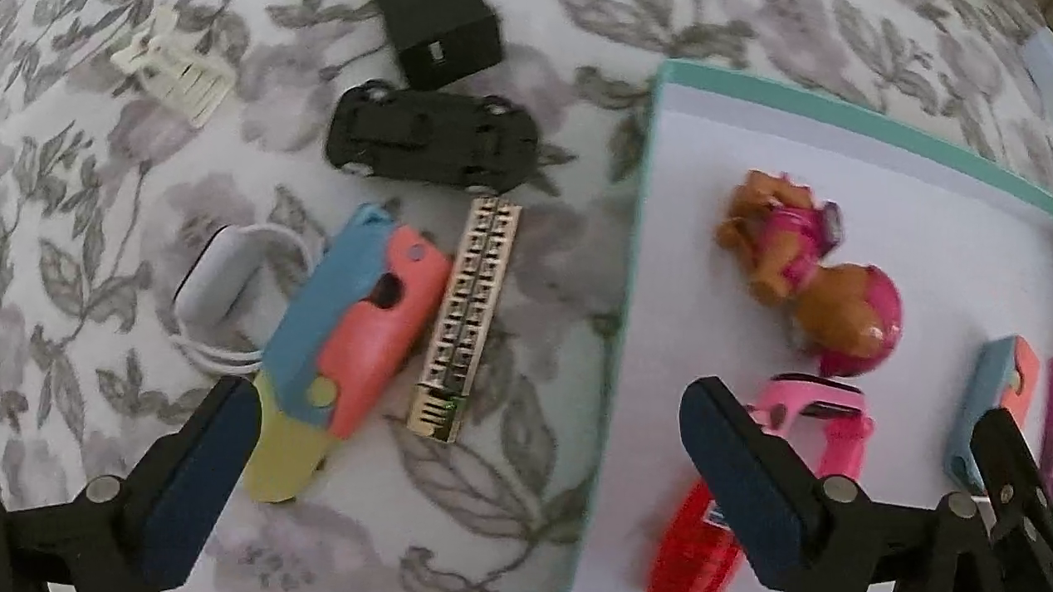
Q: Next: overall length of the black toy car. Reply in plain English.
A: Estimated 7.6 centimetres.
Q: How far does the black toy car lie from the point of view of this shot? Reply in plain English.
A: Maybe 17.4 centimetres.
